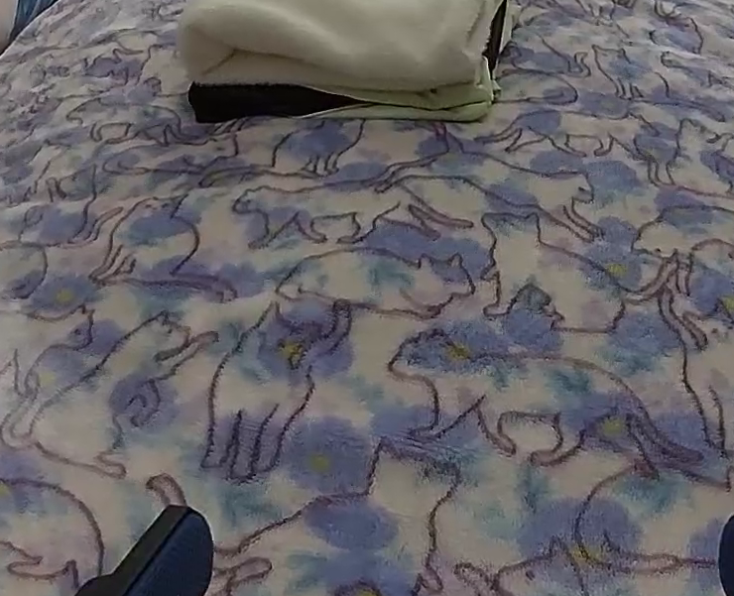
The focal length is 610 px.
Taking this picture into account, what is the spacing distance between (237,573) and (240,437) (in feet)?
0.239

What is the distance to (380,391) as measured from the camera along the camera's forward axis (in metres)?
0.310

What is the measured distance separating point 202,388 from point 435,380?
0.125m

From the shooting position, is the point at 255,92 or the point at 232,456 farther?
the point at 255,92

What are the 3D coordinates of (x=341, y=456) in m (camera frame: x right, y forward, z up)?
(-0.013, 0.282, -0.074)

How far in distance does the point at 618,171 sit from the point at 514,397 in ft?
0.770

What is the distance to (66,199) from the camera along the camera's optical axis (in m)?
0.456

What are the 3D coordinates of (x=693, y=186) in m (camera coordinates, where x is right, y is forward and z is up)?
(0.252, 0.425, 0.092)

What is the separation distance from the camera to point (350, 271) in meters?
0.372

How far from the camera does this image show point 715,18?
0.642m

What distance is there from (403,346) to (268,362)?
7.4 cm

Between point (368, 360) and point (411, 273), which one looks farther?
point (411, 273)

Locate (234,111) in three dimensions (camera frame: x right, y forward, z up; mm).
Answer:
(-122, 526, 167)

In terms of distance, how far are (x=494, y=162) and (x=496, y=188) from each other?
3.4 centimetres

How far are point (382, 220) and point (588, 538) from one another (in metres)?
0.244

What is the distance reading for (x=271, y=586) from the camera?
0.235 m

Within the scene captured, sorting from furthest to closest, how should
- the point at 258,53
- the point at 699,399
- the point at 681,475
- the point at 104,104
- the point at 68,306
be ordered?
the point at 104,104 > the point at 258,53 > the point at 68,306 > the point at 699,399 > the point at 681,475

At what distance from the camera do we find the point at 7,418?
304mm

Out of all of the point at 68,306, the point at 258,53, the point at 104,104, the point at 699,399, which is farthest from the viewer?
the point at 104,104

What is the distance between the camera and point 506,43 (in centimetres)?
55.7

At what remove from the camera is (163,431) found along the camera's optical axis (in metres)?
0.300

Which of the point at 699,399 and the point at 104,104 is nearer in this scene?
the point at 699,399

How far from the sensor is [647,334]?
326 mm
